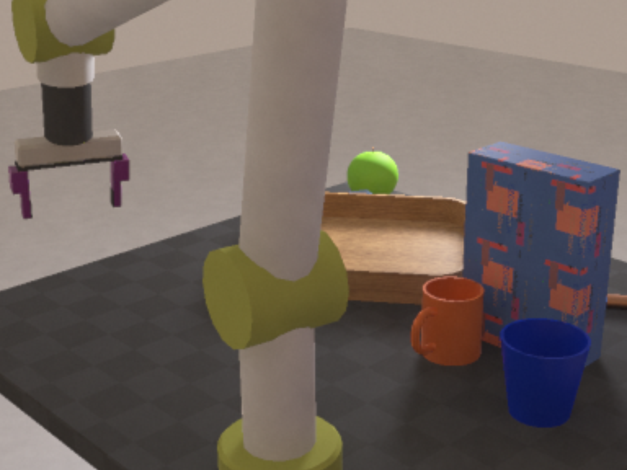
Q1. Please compare the box located at 539,239 and the spot at 351,227 and say which is nearer to the camera.
A1. box located at 539,239

Q2. how far away is the mug located at 449,322 from the camera in this shot
Answer in centimeters. Digits only.
A2. 109.6

Q3. At what distance from the camera does the spot at 497,292 appear? Answer in centimeters. Digits only.
A3. 113.5

Q4. How far does the camera sit from the cup located at 538,377? Answer in centimeters. Digits only.
A4. 96.6

Q5. Find the depth of the spot at 72,162. Answer in centimeters. Digits only.
A5. 126.2

